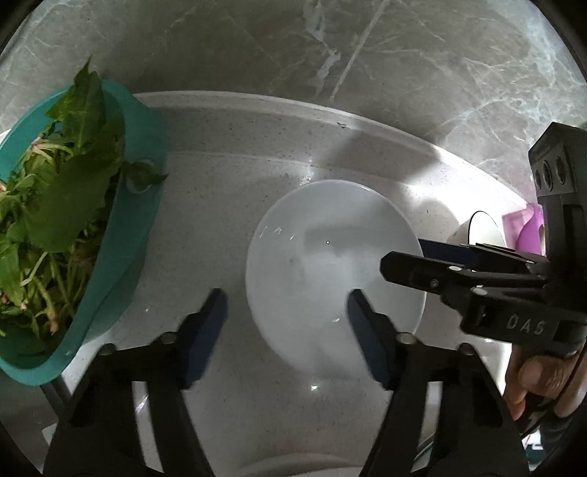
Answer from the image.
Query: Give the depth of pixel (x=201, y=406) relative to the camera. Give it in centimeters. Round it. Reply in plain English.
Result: Approximately 11 cm.
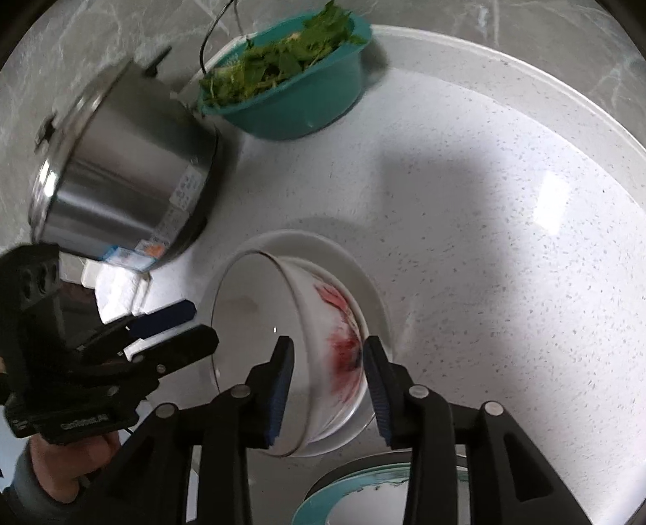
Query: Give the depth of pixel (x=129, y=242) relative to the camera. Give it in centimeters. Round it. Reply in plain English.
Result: Approximately 21 cm.
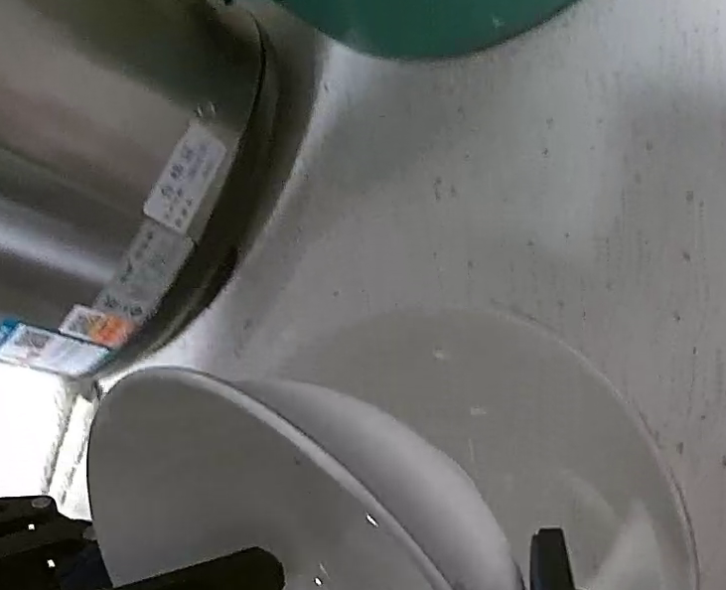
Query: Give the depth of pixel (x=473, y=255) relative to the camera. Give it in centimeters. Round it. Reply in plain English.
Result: Approximately 23 cm.
